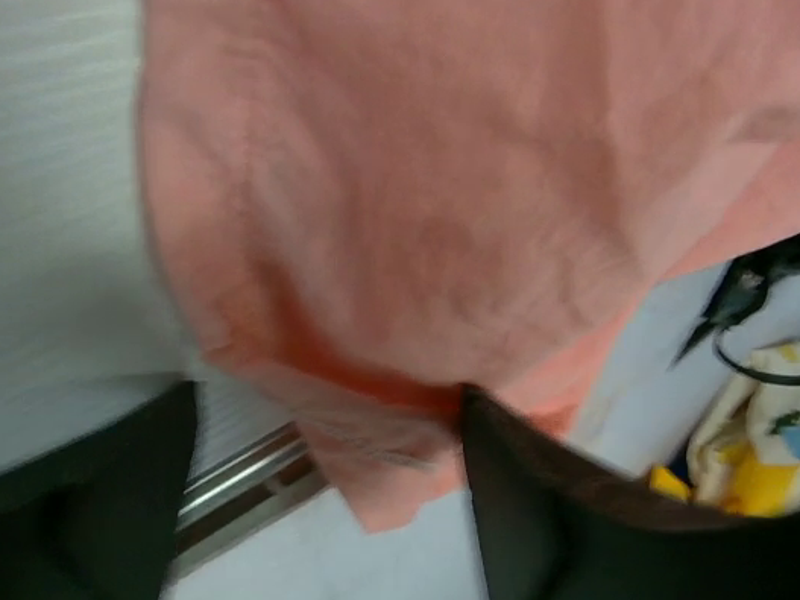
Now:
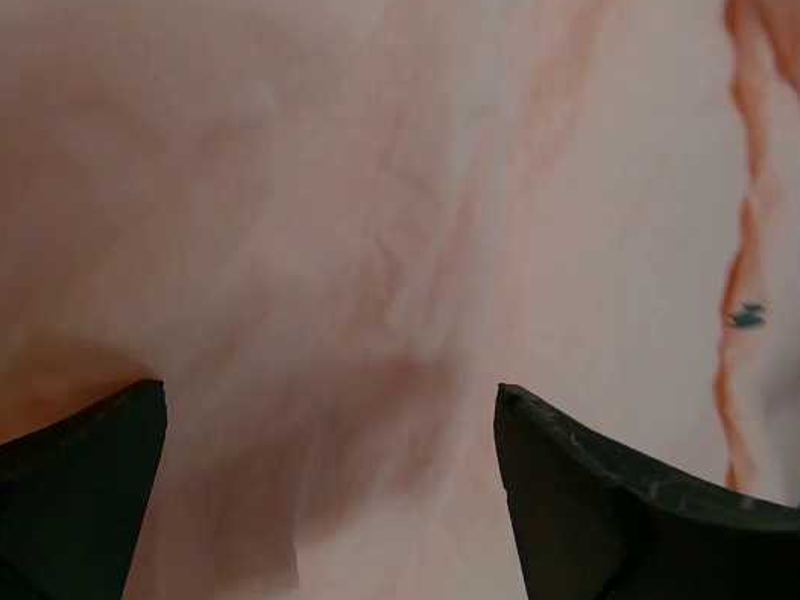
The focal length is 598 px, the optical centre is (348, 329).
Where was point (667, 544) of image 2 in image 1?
on the gripper
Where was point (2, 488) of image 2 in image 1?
on the gripper
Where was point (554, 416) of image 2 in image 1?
on the gripper
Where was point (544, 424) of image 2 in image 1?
on the gripper
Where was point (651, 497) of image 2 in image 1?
on the gripper
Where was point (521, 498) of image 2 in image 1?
on the gripper
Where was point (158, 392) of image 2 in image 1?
on the gripper
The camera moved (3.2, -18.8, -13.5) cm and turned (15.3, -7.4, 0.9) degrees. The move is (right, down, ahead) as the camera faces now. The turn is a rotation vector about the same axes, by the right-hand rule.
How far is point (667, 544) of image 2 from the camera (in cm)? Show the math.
Same point in image 1: it moves with the camera, so can't triangulate
Estimated depth ≈ 6.8 cm
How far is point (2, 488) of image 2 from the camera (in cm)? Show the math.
Same point in image 1: it moves with the camera, so can't triangulate
Estimated depth ≈ 8.2 cm
